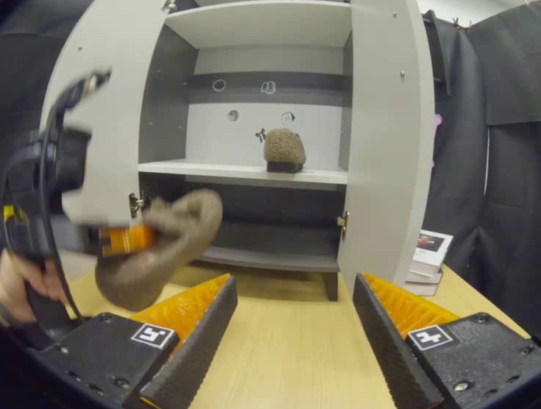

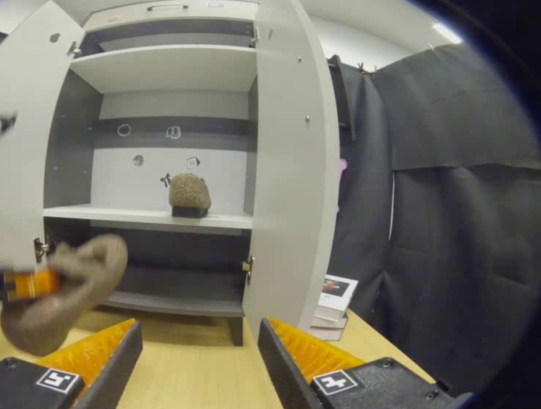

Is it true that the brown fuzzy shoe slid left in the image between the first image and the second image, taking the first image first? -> yes
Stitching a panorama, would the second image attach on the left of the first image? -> no
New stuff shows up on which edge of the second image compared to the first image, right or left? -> right
